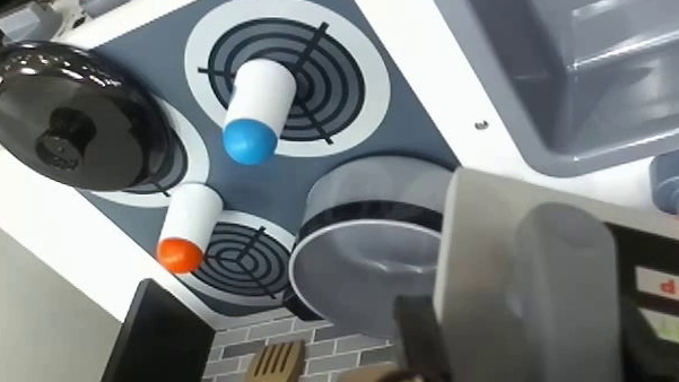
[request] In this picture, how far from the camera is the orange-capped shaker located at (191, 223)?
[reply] 54.8 centimeters, roughly.
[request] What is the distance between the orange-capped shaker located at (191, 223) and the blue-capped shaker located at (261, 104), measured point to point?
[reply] The distance is about 12.6 centimeters.
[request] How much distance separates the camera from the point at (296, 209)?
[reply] It's roughly 56.9 centimeters from the lens.
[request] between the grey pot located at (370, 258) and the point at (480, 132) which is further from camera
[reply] The grey pot located at (370, 258) is further.
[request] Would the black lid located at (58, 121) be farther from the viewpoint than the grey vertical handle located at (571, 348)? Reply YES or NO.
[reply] YES
